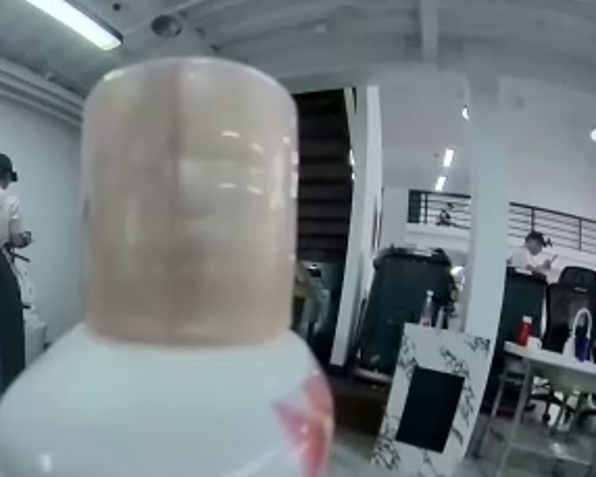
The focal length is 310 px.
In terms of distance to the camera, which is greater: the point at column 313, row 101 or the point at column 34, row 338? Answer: point at column 313, row 101
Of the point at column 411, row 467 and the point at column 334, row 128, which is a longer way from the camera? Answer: point at column 334, row 128
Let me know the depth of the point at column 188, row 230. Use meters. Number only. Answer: 0.07
